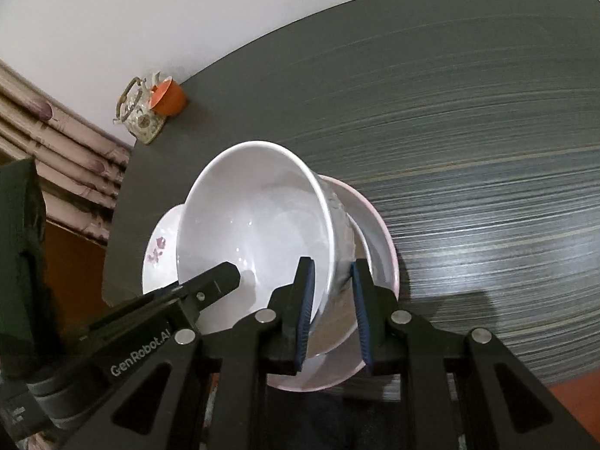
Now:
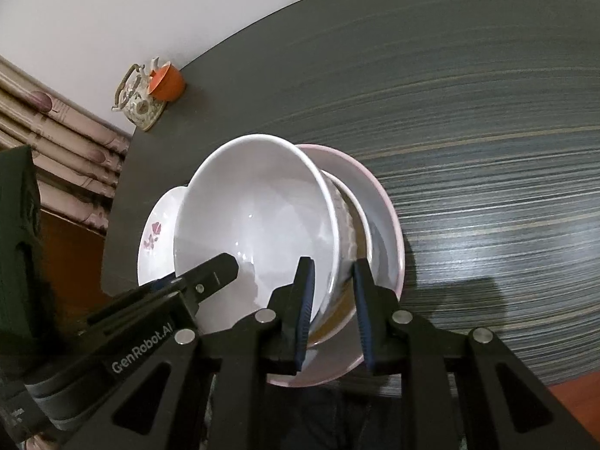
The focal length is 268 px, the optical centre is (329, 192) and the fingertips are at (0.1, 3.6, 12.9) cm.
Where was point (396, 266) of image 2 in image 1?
[391, 278]
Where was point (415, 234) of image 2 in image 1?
[409, 253]
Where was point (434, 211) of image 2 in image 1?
[427, 232]
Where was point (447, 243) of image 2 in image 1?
[439, 261]
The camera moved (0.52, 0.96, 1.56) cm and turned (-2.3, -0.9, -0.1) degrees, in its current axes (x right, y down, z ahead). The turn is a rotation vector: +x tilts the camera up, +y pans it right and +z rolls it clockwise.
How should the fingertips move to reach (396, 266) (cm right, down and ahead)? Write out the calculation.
In image 1: (391, 278)
Lens distortion: small
Corrected for the turn = (391, 278) rotated by (2.3, 0.9, 0.1) degrees = (395, 267)
Disparity in x = 395 - 396 = -1 px, too small to triangulate
Depth by eye ≈ 12.2 cm
Right of the camera ≈ 3.2 cm
Down from the camera ≈ 3.5 cm
Offset = (right, down, depth) - fingertips = (3.2, 3.5, 12.2) - (0.1, 3.6, 12.9) = (3.1, -0.1, -0.7) cm
Between the fingers? maybe
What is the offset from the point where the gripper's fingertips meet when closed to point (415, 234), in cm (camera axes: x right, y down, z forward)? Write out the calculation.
In image 1: (409, 253)
Lens distortion: small
Corrected for the turn = (409, 253) rotated by (2.3, 0.9, 0.1) degrees = (413, 242)
Disparity in y = 242 - 234 = 8 px, too small to triangulate
Depth by eye ≈ 18.4 cm
Right of the camera ≈ 6.2 cm
Down from the camera ≈ 3.0 cm
Offset = (right, down, depth) - fingertips = (6.2, 3.0, 18.4) - (0.1, 3.6, 12.9) = (6.1, -0.6, 5.5) cm
Between the fingers? no
